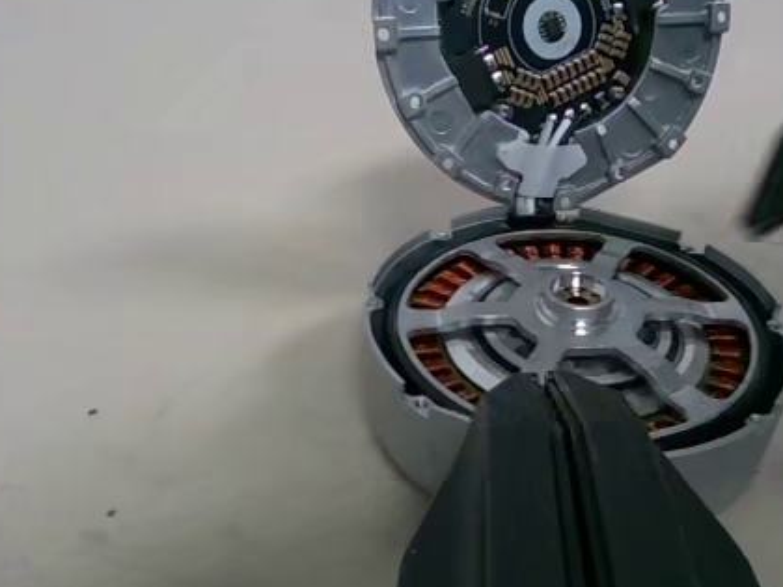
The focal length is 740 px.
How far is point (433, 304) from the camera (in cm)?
16.1
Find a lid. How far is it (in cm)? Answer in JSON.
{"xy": [549, 32], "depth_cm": 17.6}
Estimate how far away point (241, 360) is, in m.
0.18
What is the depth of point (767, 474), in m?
0.16
